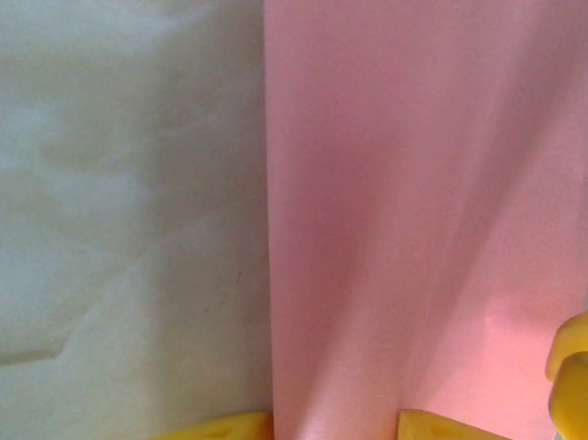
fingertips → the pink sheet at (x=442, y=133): 6.4 centimetres
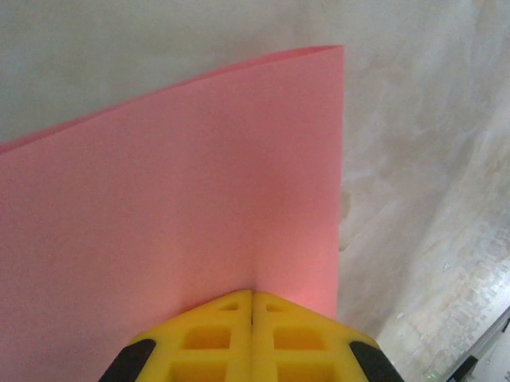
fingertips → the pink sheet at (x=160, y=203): 4.8 centimetres
